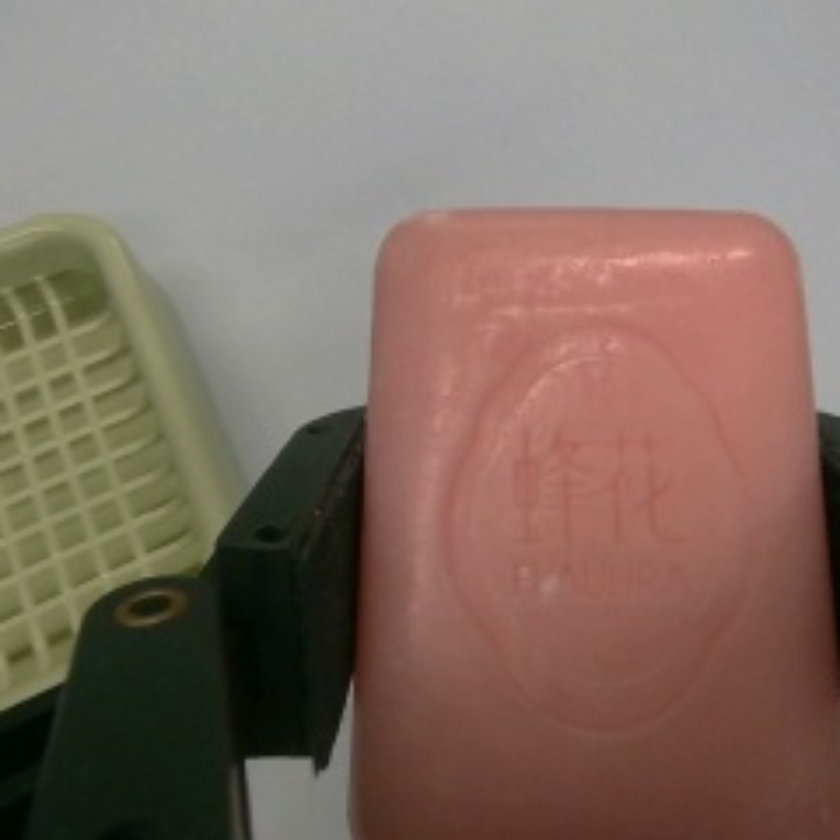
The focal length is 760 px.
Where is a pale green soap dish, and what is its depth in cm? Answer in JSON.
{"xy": [15, 481], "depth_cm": 18.1}
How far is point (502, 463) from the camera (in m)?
0.08
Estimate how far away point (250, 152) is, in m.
0.24
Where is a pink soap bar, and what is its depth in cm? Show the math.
Location: (596, 694)
Edge pixels: (365, 525), (824, 525)
Apparent size = 824 - 365 = 459 px
Real size ≈ 4.9 cm
Distance from the camera = focal length · real size / apparent size = 760 · 4.9 / 459 = 8.1 cm
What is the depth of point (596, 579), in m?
0.08
